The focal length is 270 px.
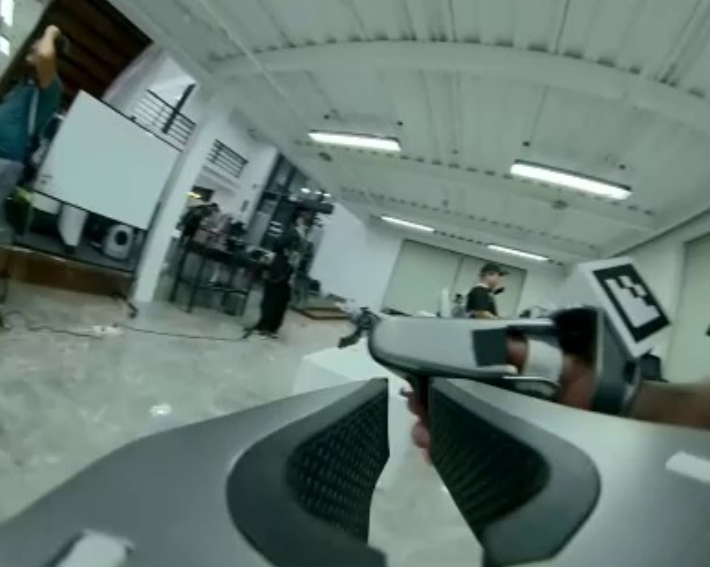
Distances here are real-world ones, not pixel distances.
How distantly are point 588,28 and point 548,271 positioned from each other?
4.447 metres

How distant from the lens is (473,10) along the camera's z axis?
108.1 cm

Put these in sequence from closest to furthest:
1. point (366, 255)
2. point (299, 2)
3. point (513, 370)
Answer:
1. point (513, 370)
2. point (299, 2)
3. point (366, 255)

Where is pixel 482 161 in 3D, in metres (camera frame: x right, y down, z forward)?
(1.484, -1.441, 2.827)

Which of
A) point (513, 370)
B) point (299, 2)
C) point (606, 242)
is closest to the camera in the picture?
point (513, 370)

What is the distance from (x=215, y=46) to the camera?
2.260 metres

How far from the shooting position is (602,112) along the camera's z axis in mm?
1316

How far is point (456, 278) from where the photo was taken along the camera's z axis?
5.029 metres

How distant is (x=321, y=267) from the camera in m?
5.776

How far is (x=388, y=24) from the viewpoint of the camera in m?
1.473

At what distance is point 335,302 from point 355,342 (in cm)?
345.7

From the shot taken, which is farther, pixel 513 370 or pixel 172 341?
pixel 172 341

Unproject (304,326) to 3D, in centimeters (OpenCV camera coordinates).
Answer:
(-87.1, 74.4, 482.1)

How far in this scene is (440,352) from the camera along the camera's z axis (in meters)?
0.131

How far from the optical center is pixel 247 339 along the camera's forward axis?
319.0 cm

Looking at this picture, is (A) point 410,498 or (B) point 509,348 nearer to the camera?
(B) point 509,348

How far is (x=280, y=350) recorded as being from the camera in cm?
323.3

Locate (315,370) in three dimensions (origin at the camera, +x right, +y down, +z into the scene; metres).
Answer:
(-0.228, 0.493, 1.569)

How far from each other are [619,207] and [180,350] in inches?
191.50

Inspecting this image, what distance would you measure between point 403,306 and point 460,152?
323.0 cm

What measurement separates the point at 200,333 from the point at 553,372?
10.584ft

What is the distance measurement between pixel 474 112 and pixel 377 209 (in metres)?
3.169
